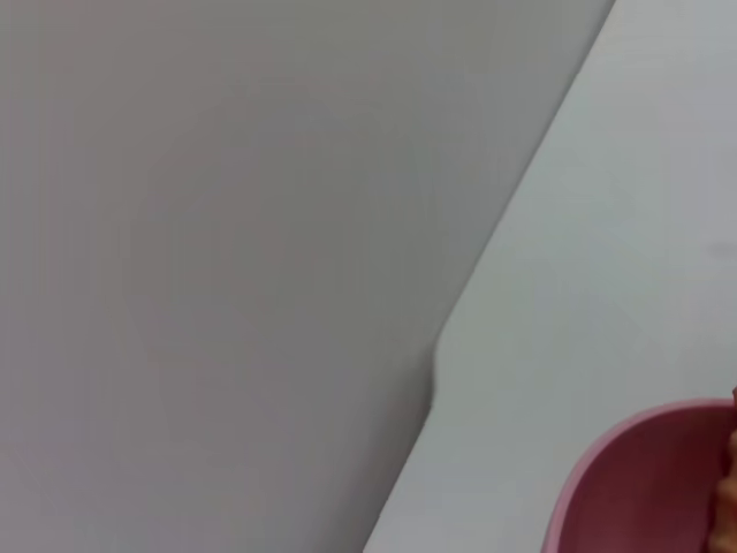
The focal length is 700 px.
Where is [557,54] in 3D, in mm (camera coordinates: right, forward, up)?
(159, 569, 181)

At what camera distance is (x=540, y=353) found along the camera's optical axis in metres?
0.443

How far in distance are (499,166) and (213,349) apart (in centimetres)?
27.0

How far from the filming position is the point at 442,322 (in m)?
0.502

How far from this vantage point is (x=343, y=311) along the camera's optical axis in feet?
1.434

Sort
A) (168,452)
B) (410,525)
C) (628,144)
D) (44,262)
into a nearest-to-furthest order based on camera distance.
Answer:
(44,262), (168,452), (410,525), (628,144)

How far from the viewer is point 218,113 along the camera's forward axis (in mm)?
365

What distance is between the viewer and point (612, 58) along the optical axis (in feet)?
1.877

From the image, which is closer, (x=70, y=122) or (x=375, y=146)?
(x=70, y=122)

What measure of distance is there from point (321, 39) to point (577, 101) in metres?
0.252

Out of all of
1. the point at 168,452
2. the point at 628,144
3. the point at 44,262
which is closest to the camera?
the point at 44,262

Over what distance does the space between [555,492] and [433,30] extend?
11.76 inches

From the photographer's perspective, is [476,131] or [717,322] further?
[476,131]

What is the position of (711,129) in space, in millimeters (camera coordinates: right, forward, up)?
(230, 466, 99)

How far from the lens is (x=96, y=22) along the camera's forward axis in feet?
1.046

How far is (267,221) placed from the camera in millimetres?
391

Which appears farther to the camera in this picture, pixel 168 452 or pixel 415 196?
pixel 415 196

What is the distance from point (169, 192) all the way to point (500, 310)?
0.242 metres

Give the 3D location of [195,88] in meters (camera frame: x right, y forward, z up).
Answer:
(-0.083, 0.355, 0.096)

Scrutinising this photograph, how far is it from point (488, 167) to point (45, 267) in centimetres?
32.4

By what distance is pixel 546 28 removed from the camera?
55.3 centimetres

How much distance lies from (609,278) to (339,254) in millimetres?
171

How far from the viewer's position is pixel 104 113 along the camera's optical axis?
325 millimetres
